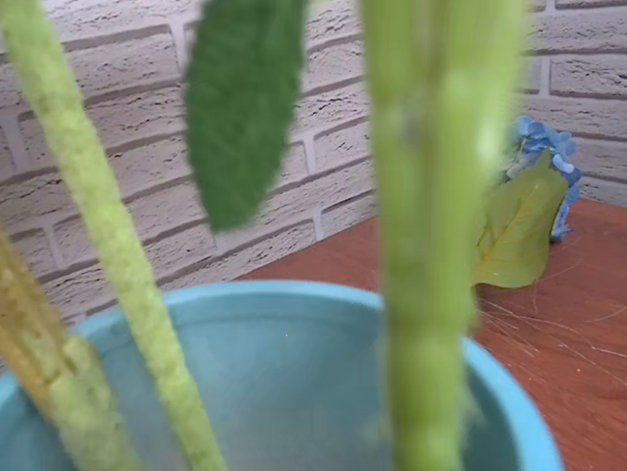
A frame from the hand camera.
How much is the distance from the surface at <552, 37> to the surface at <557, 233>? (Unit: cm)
24.9 centimeters.
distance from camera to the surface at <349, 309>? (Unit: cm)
9.3 centimeters.
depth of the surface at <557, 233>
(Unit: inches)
23.0 inches.
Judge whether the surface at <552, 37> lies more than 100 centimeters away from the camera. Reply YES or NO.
NO.
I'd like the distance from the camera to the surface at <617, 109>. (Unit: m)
0.646 meters.
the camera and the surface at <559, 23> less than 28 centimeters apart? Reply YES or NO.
NO.
